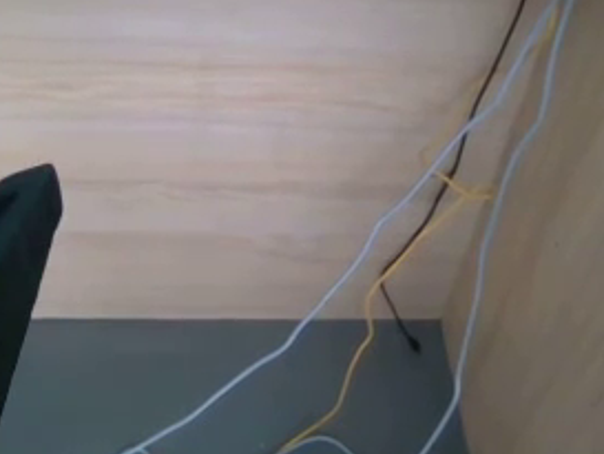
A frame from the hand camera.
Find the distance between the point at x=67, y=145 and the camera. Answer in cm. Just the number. 93.2
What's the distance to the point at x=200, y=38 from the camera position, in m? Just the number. 0.831
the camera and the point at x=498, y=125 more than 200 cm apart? no
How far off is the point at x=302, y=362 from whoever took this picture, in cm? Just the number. 116.7
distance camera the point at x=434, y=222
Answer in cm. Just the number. 106.2
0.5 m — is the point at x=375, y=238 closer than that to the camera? no
